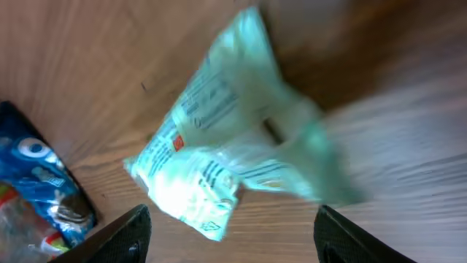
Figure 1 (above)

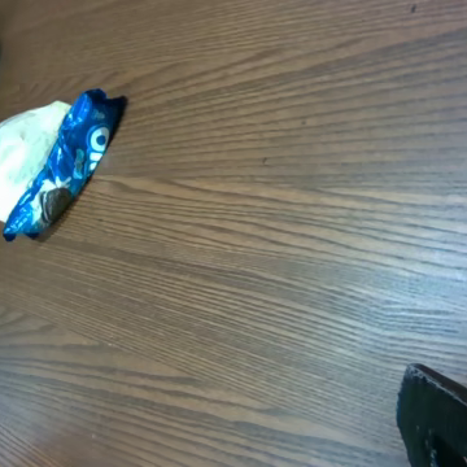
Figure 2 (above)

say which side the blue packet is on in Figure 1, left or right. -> left
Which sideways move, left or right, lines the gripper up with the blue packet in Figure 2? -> left
